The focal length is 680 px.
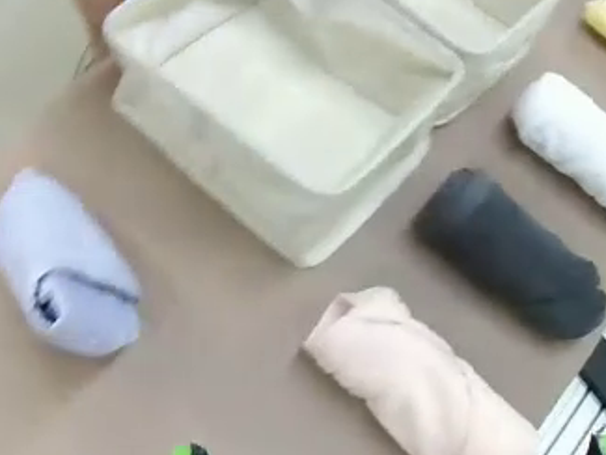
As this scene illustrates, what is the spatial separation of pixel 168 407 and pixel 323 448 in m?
0.142

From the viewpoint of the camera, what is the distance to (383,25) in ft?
2.097

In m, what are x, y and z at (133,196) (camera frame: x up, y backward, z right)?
(0.031, -0.648, -0.167)

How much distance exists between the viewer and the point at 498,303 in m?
0.665

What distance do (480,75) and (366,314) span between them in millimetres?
282

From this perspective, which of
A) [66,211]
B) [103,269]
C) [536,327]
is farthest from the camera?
[536,327]

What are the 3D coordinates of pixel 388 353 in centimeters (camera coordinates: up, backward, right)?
(-11.1, -58.5, 7.5)

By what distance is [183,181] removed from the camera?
66.3 centimetres

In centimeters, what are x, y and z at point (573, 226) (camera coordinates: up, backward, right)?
(0.4, -71.8, 30.3)

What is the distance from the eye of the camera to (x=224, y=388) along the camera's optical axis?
58.8 centimetres

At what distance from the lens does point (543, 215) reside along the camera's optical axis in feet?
2.350

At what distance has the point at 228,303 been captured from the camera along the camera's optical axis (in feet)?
2.035

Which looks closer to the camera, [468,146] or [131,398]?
[131,398]

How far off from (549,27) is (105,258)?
645 mm

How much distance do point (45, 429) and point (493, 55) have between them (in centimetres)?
55.5

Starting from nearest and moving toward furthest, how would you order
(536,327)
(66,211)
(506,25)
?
(66,211)
(536,327)
(506,25)

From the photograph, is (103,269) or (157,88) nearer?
(103,269)

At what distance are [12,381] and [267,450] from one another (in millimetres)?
239

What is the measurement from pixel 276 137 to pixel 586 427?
52.2 centimetres

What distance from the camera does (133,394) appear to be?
0.572 m

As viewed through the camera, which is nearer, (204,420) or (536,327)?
(204,420)

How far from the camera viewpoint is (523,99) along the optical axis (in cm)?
70.6

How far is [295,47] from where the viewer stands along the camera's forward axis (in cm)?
74.4
